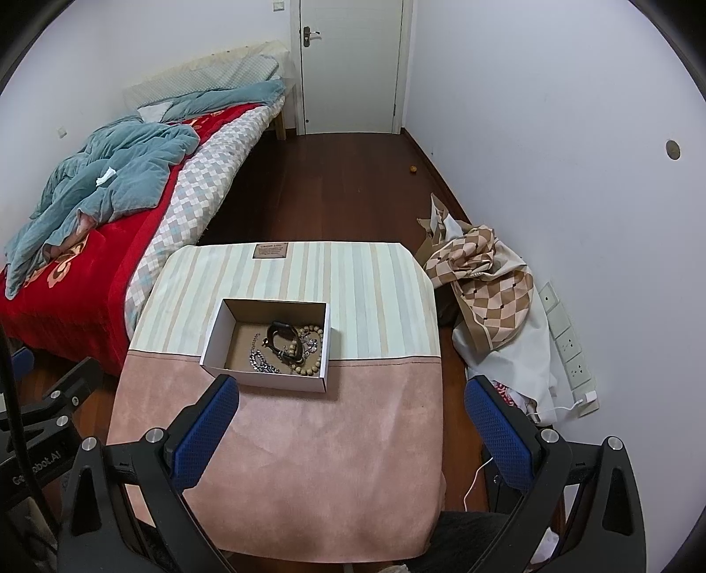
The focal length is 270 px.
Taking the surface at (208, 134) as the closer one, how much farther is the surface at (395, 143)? 104.0 centimetres
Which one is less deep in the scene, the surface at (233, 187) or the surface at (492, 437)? the surface at (492, 437)
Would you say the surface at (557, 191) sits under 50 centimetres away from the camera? no
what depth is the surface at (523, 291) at 73.1 centimetres
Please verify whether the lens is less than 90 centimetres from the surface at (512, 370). yes
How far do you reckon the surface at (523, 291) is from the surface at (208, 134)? 146.6 centimetres
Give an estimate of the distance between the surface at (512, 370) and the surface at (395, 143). 205.0 centimetres
